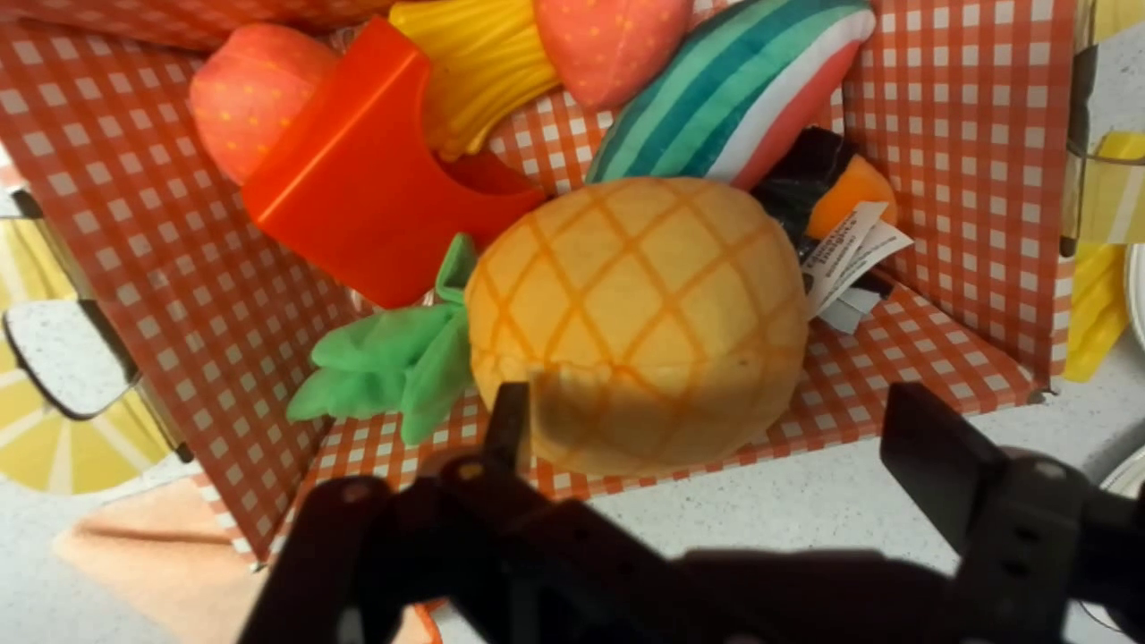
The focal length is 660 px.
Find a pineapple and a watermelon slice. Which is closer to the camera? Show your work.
Pineapple: at (634, 304), depth: about 15.3 cm
Watermelon slice: at (715, 98), depth: about 19.2 cm
Compare the depths: 15.3 < 19.2
Closer: pineapple
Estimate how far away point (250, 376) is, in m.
0.21
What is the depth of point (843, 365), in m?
0.21
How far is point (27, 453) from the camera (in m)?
0.17
